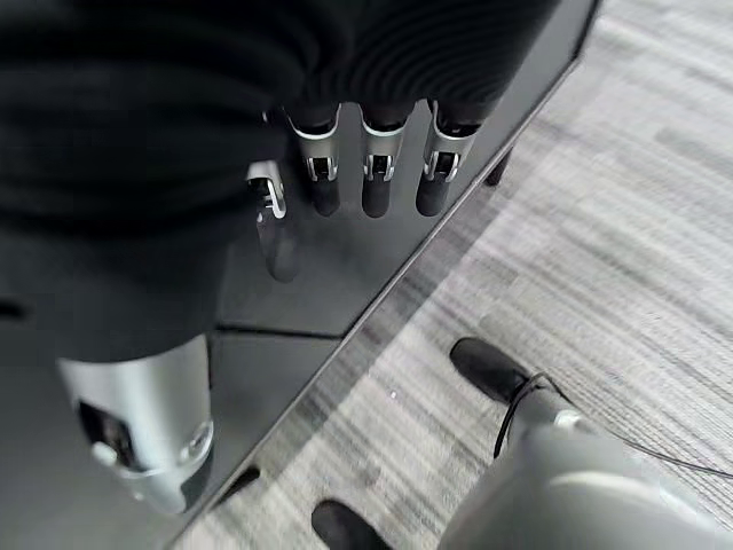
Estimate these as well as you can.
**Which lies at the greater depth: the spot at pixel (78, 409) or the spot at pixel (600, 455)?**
The spot at pixel (600, 455).

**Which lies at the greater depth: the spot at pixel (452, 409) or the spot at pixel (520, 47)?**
The spot at pixel (452, 409).

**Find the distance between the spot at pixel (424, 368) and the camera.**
About 0.600 m.

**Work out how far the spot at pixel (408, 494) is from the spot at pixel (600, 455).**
About 0.430 m.

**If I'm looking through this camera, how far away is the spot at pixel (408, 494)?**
About 0.569 m.

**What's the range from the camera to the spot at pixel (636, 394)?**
About 0.518 m.

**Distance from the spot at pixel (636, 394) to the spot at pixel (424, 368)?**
About 0.295 m.

